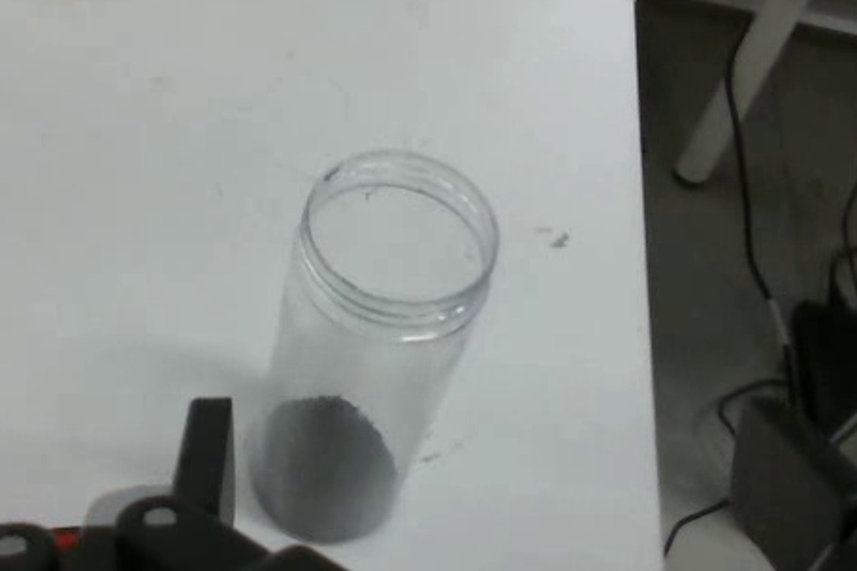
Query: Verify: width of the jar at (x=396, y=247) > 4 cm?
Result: Yes.
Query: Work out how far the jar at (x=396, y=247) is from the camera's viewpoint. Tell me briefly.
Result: About 36.0 cm.
